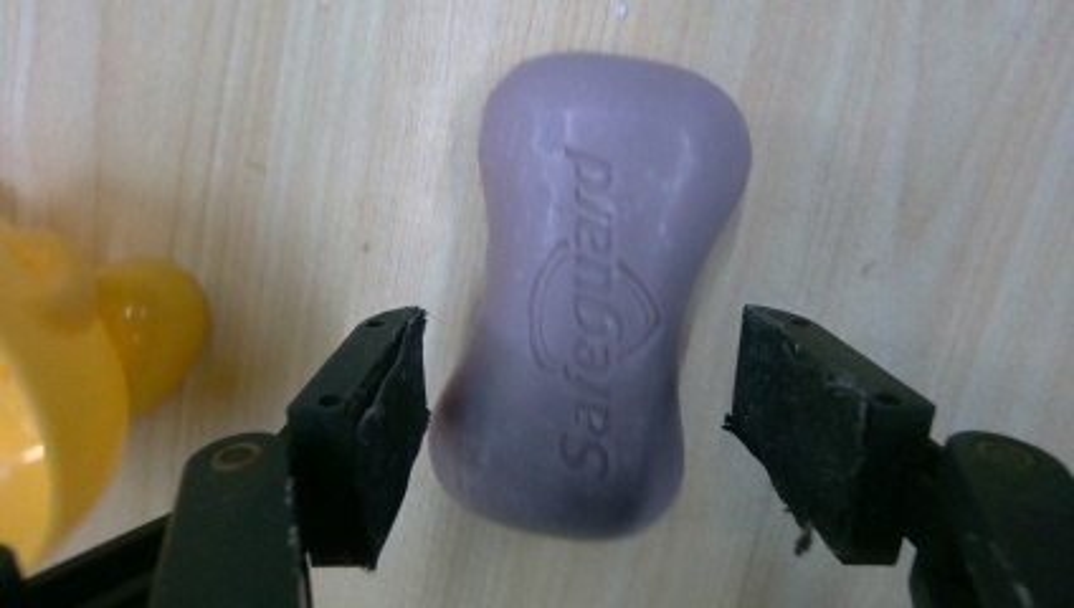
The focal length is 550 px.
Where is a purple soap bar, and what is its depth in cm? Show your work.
Pixel: (616, 138)
Opposite edges: (538, 530), (632, 58)
Size in pixels = sqrt((632 - 538)^2 + (530 - 58)^2) = 481 px
Physical size ≈ 9.0 cm
Depth = focal length * physical size / size in pixels = 550 * 9.0 / 481 = 10.3 cm
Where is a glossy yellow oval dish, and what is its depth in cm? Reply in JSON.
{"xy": [102, 330], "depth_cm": 10.6}
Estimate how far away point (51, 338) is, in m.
0.091
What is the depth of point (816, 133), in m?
0.121
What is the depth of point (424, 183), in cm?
12.7
